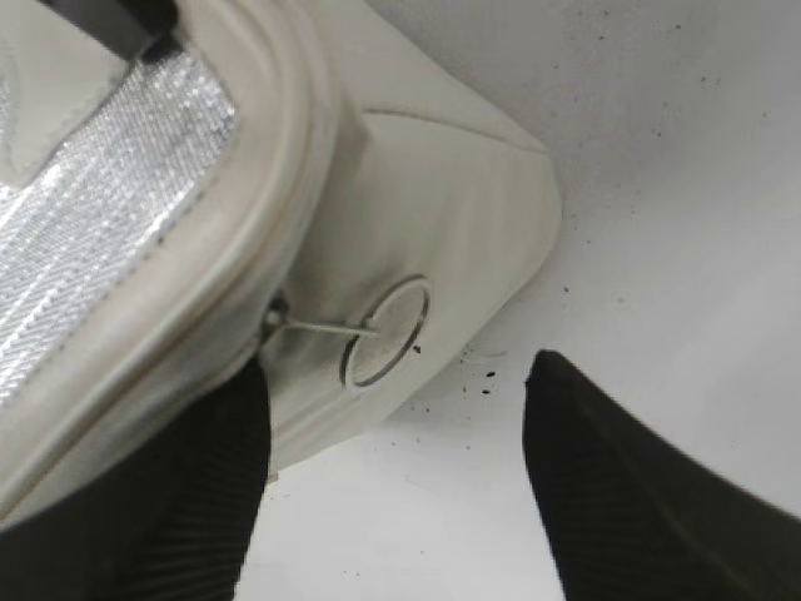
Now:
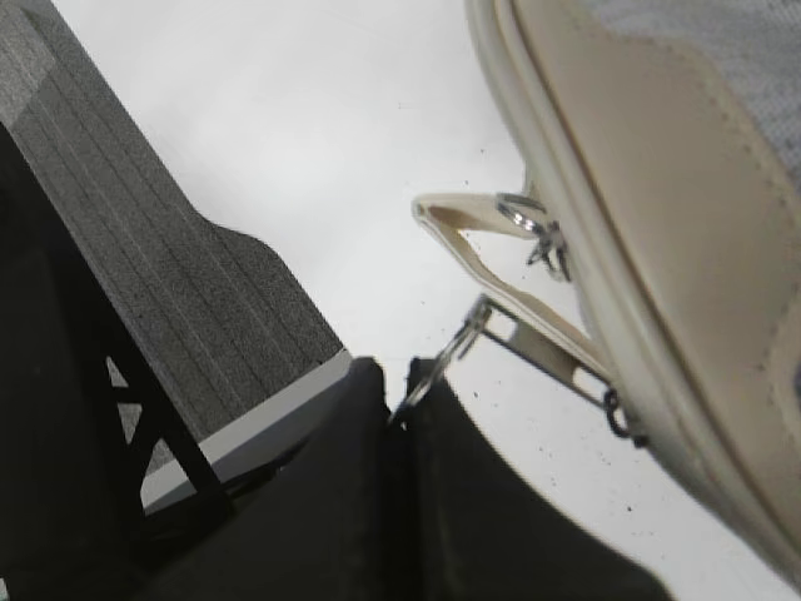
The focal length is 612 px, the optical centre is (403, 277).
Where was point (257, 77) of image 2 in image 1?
out of view
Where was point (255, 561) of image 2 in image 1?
on the gripper
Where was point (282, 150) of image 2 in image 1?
out of view
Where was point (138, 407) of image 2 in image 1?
out of view
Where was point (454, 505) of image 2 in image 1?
on the gripper
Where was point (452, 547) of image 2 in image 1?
on the gripper
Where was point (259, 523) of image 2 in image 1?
on the gripper
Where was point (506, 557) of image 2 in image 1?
on the gripper
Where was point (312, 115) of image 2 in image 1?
out of view
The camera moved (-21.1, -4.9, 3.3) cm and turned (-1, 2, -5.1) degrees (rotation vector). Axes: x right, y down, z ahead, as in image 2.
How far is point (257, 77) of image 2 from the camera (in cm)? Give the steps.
Match in image 1: out of view, so can't triangulate
Estimated depth ≈ 32.5 cm
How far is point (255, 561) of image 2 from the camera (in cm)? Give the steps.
Match in image 1: it moves with the camera, so can't triangulate
Estimated depth ≈ 6.0 cm
